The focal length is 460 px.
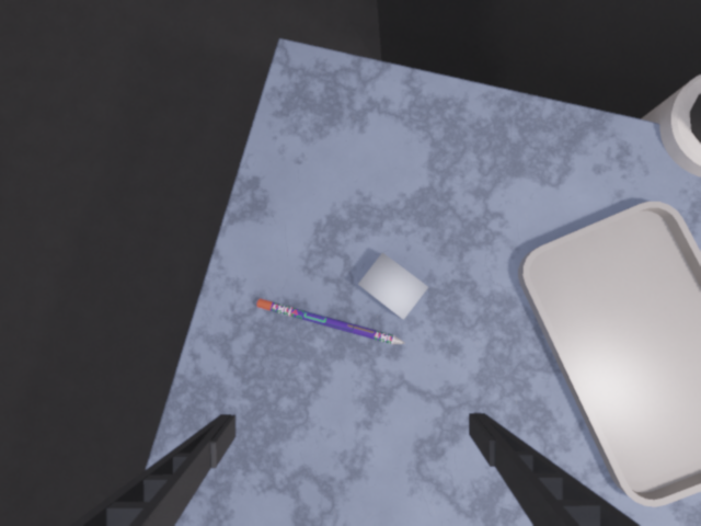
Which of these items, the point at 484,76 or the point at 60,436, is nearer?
the point at 484,76

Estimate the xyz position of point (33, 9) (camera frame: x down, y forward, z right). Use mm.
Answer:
(-674, 1226, -843)

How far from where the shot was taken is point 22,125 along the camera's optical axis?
3.934 ft

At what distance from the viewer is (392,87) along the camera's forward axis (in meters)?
0.431

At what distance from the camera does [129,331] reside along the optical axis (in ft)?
3.667

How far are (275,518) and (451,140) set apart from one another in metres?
0.373

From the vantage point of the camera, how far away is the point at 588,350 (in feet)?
1.276

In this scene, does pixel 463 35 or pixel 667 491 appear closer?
pixel 667 491

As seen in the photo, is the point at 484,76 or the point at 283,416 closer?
the point at 283,416

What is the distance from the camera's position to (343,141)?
1.415ft

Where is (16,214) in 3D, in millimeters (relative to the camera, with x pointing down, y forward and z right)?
(-124, 1178, -851)

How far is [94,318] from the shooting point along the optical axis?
3.709 feet

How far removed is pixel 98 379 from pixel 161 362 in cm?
16.6

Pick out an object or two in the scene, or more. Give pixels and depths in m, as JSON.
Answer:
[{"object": "pen", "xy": [329, 322], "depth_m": 0.409}, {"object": "block", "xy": [393, 285], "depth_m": 0.395}, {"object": "tray", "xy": [629, 342], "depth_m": 0.386}]

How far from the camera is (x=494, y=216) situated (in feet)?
1.346

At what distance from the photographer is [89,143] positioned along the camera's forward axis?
3.852 ft

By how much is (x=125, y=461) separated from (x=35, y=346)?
0.364 meters

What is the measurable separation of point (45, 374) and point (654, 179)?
1295 mm
